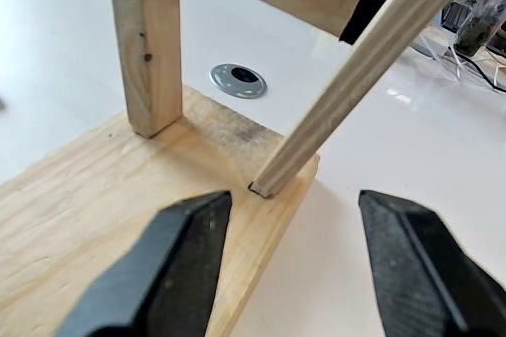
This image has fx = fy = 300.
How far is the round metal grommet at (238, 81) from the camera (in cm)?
30.5
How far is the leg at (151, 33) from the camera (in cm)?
16.2
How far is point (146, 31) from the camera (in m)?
0.161
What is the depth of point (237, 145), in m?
0.219
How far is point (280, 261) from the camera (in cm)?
19.7
